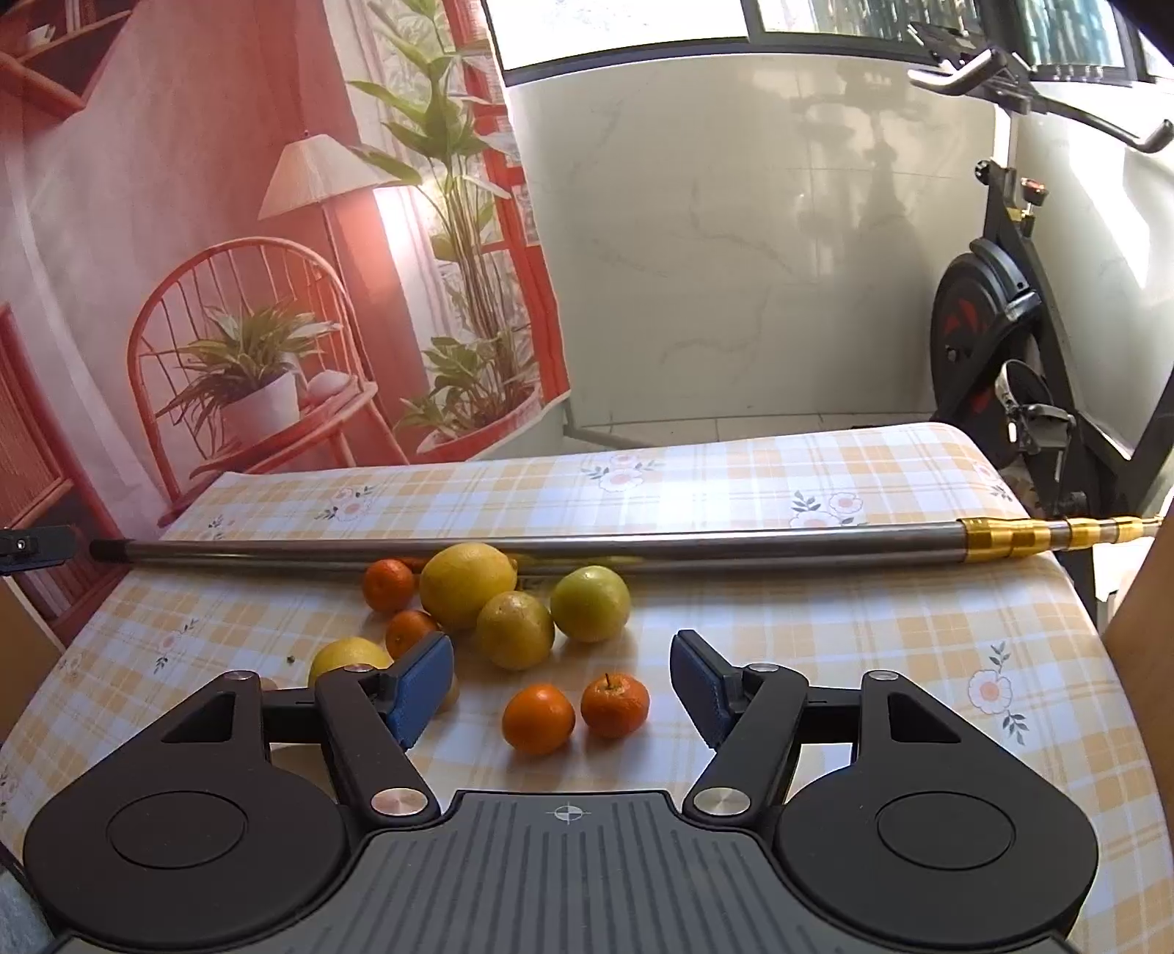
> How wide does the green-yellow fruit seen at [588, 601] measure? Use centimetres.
4.6 centimeters
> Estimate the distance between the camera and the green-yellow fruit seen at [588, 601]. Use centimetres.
I'd estimate 30.9 centimeters.
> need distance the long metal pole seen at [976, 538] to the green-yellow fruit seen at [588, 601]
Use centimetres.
Looks like 26.0 centimeters.
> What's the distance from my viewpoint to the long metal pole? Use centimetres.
Its depth is about 28.5 centimeters.
